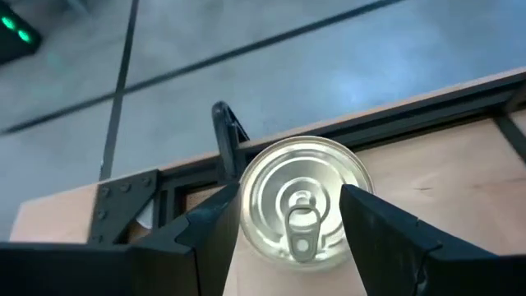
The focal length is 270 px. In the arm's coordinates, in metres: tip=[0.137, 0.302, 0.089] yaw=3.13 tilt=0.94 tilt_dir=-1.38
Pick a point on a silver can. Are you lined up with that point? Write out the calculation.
Silver can: at (303, 201)
Going straight down, the gripper lands at: (306, 231)
Error right in the image ≈ 0.000 m
Error up in the image ≈ 0.018 m
Image right, in the arm's axes = (cos(yaw), sin(yaw)) = (cos(3.13), sin(3.13)) = (-1.000, 0.012)
Image up, in the arm's axes = (-sin(yaw), cos(yaw)) = (-0.012, -1.000)
Move = error right × image right + error up × image up = 0.000 × (-1.000, 0.012) + 0.018 × (-0.012, -1.000) = (0.000, -0.018) m
New position = tip + move = (0.137, 0.302) + (0.000, -0.018) = (0.137, 0.284) m
Distance to move = √(0.000² + (-0.018)²) = 0.018 m
Lined up (within 0.02 m)? 0.018 < 0.02, so yes
